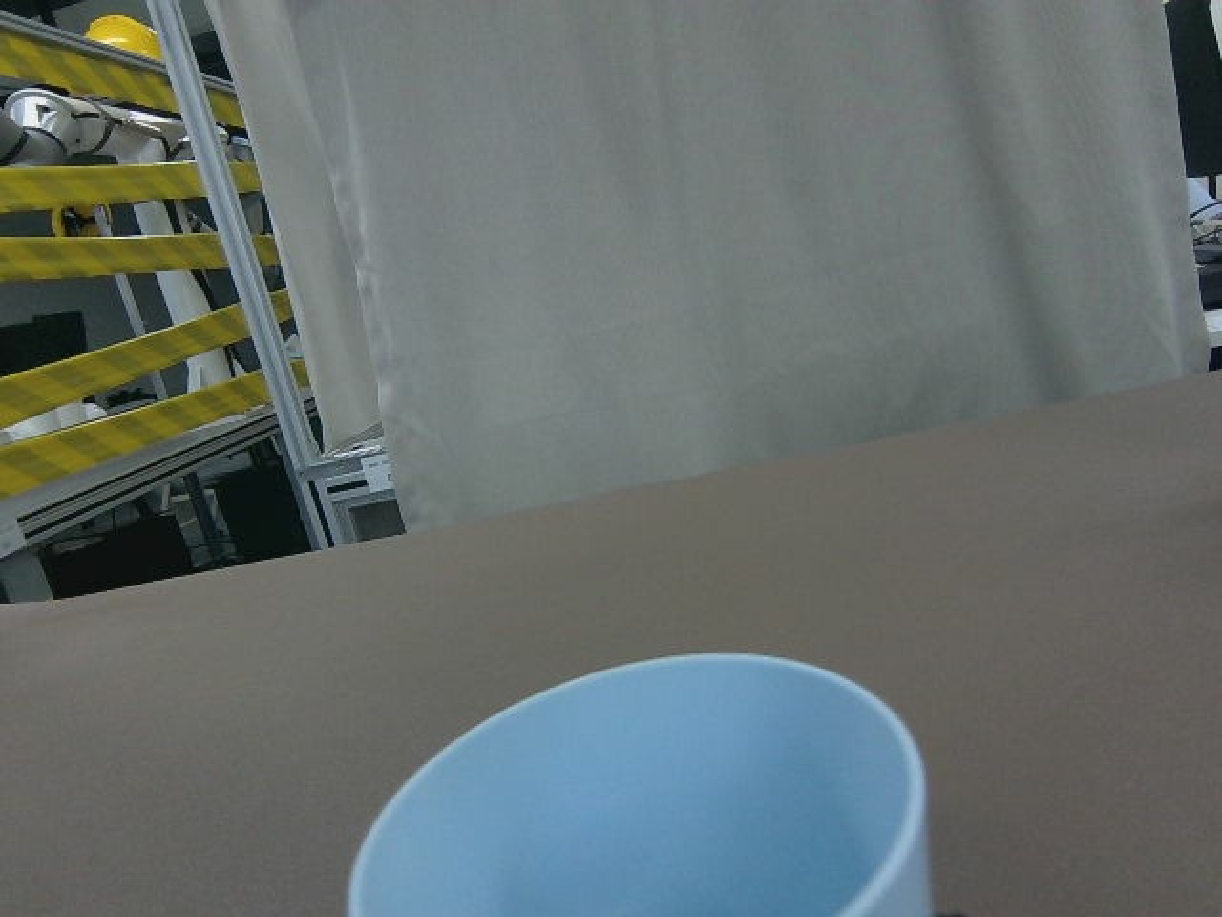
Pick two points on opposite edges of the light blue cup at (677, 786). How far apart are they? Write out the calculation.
True span ~ 8.8 cm
Endpoints: (405, 786), (923, 786)
Apparent span = 923 - 405 = 518 px
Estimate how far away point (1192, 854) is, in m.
0.194
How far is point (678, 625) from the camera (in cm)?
37.6
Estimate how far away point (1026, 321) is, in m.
1.081
